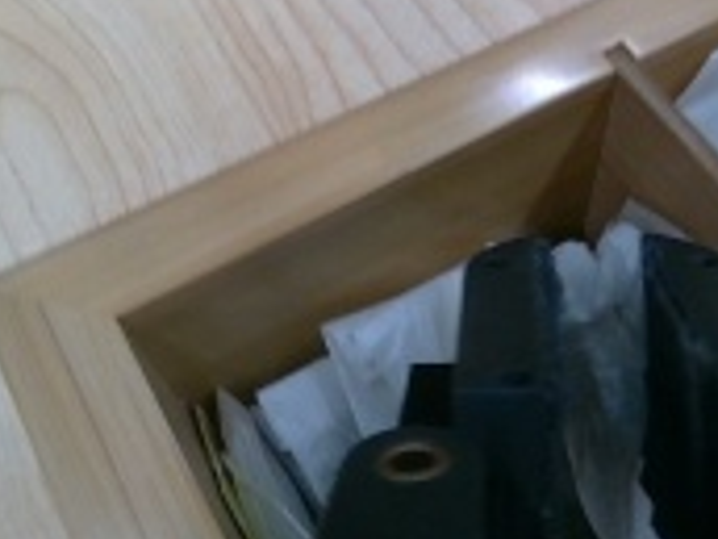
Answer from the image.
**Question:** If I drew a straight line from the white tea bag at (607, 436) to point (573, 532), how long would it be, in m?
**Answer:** Close to 0.010 meters.

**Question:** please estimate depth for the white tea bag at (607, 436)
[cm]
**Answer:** Depth: 9.0 centimeters.

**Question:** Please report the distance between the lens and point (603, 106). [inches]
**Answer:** It's 4.6 inches away.

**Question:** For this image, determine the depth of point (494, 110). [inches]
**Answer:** 4.3 inches or so.

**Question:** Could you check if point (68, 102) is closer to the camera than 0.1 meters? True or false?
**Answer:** false

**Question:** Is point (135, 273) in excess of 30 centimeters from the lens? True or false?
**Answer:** false

